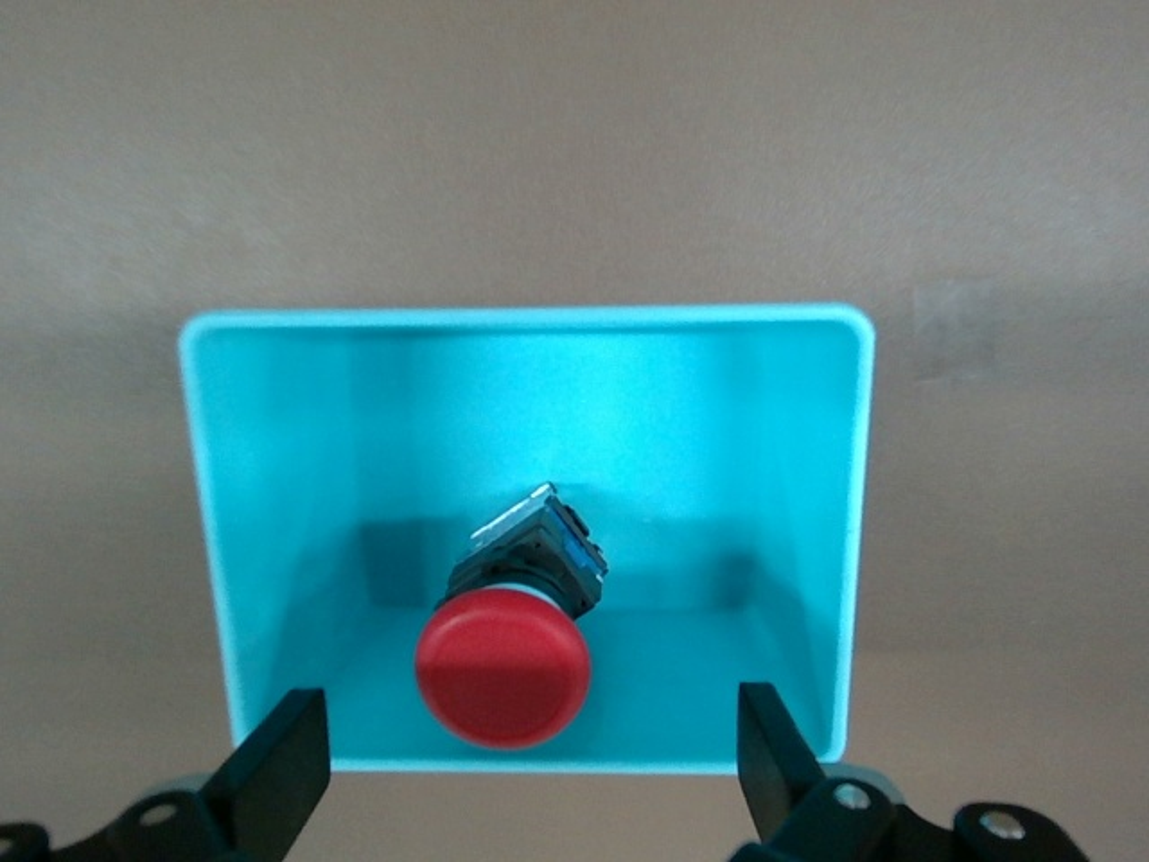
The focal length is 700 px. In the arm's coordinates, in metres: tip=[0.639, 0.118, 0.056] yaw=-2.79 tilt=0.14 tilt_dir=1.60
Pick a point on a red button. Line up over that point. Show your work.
Red button: pixel (499, 656)
Where the gripper would land: (536, 701)
Offset right in the image ≈ -0.005 m
Offset up in the image ≈ 0.020 m
Image right, in the arm's axes = (cos(yaw), sin(yaw)) = (cos(-2.79), sin(-2.79)) = (-0.939, -0.344)
Image up, in the arm's axes = (-sin(yaw), cos(yaw)) = (0.344, -0.939)
Move = offset right × image right + offset up × image up = -0.005 × (-0.939, -0.344) + 0.020 × (0.344, -0.939) = (0.012, -0.017) m
New position = tip + move = (0.639, 0.118) + (0.012, -0.017) = (0.651, 0.101) m
Distance to move = √(0.012² + (-0.017)²) = 0.021 m
Lined up before moving (within 0.02 m)? 0.021 ≥ 0.02, so no
